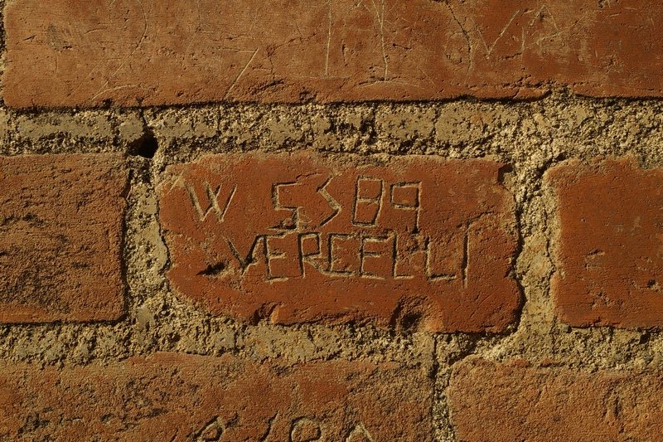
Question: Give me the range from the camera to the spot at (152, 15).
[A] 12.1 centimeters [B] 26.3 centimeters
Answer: B

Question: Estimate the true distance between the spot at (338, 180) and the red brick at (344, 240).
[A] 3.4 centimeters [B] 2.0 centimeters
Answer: B

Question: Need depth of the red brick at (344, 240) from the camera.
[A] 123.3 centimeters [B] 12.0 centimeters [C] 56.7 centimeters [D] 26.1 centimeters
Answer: D

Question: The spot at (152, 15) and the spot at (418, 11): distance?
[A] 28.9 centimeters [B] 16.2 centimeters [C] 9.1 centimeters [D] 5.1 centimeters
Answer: C

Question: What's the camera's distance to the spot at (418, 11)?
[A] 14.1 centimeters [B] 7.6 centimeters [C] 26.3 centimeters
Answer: C

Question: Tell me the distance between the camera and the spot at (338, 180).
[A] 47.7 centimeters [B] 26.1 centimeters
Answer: B

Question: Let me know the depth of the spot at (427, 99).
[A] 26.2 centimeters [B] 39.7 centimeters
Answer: A

